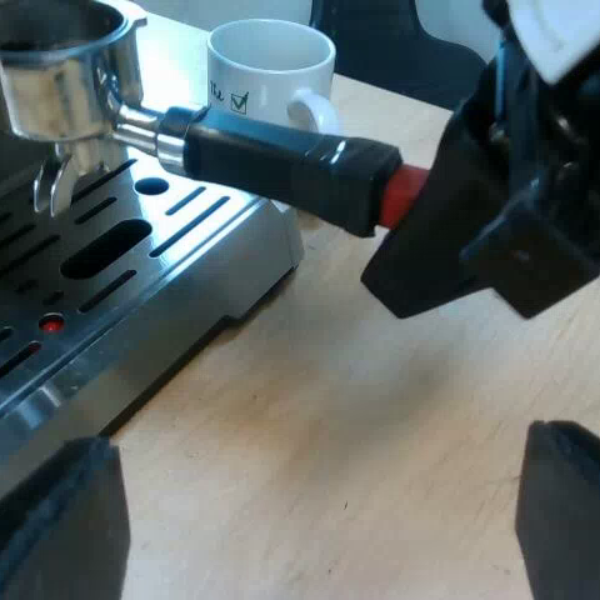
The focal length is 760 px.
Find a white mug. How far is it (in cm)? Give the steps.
Position in the image: (270, 75)
Endpoints: (207, 62), (331, 80)
Size in pixels = √((331 - 207)² + (80 - 62)²) = 125 px
Real size ≈ 7.6 cm
Distance from the camera = focal length × real size / size in pixels = 760 × 7.6 / 125 = 46.2 cm
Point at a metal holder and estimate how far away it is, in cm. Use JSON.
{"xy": [51, 75], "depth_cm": 25.8}
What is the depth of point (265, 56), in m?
0.52
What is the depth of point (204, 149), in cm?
26.0
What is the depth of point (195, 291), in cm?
36.3
